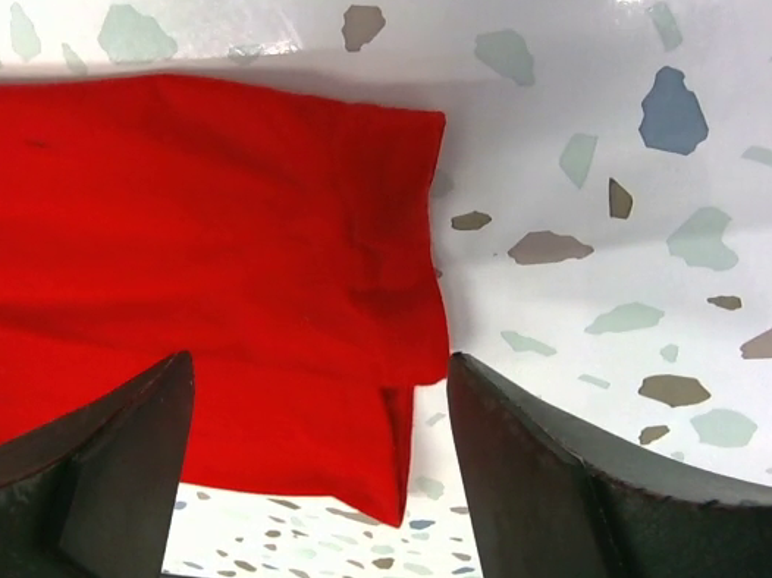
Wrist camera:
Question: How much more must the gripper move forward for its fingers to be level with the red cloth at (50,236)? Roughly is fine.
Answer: 6 centimetres

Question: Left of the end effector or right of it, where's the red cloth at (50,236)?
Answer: Left

